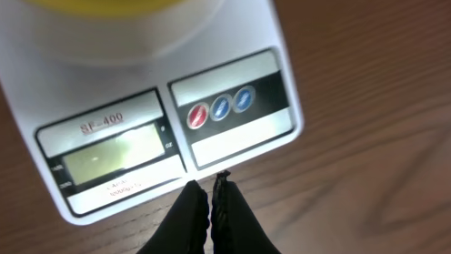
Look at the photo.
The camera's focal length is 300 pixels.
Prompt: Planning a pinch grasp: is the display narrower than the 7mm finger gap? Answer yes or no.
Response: no

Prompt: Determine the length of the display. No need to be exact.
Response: 50mm

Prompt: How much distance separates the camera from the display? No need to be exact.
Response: 163mm

